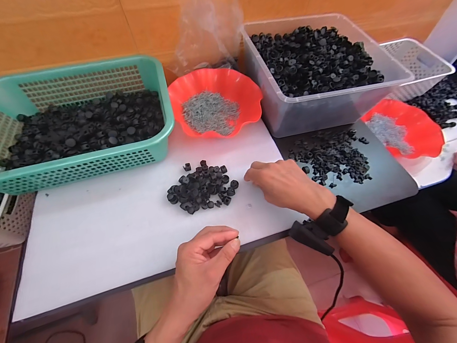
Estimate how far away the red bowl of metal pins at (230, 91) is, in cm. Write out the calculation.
Endpoints: (169, 96), (262, 96)
Physical size ≈ 23.3 cm
Apparent size = 262 − 169 = 93 px
Focal length ≈ 190 px
Distance = focal length × physical size ÷ apparent size = 190 × 23.3 ÷ 93 = 47.6 cm
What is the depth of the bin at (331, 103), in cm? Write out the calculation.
Endpoints: (245, 73), (412, 73)
Physical size ≈ 41.9 cm
Apparent size = 412 − 245 = 167 px
Distance = focal length × physical size ÷ apparent size = 190 × 41.9 ÷ 167 = 47.7 cm
